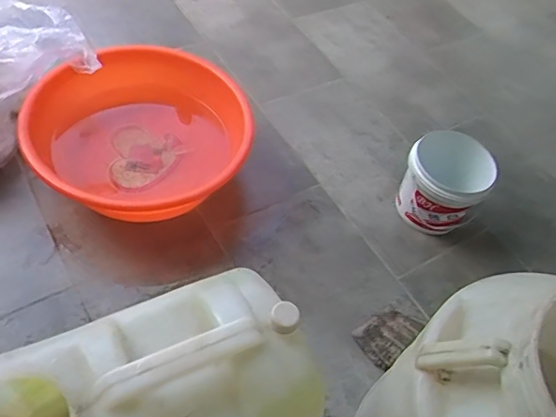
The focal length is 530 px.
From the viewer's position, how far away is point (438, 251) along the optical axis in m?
1.234

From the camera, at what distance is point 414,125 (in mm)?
1472

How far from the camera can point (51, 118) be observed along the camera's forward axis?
4.482 feet

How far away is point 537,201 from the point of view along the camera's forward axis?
134.9 centimetres

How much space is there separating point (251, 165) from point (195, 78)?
257mm

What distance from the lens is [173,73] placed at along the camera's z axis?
4.294ft

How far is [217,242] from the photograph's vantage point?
1228 mm

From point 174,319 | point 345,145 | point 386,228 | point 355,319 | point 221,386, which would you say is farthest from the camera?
point 345,145

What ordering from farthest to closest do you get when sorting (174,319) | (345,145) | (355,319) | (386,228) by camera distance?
(345,145) > (386,228) > (355,319) > (174,319)

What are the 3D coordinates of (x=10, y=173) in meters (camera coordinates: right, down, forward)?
(-0.629, -0.083, 1.235)

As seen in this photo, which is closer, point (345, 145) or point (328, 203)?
point (328, 203)

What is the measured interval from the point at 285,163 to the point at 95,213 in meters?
0.488

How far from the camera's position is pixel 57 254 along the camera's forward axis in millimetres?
1126

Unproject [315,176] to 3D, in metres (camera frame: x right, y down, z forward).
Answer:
(0.095, -0.083, 1.345)

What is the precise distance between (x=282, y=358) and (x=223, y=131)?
819 millimetres

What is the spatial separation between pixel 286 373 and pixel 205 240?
72.0 cm

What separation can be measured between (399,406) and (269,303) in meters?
0.212

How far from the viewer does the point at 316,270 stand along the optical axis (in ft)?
3.859

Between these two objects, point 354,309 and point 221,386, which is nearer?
point 221,386

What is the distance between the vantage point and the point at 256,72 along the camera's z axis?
161.1cm

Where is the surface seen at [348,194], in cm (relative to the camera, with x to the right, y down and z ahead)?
(17.8, -3.4, 131.9)

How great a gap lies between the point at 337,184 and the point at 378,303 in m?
0.344

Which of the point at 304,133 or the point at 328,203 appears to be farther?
the point at 304,133
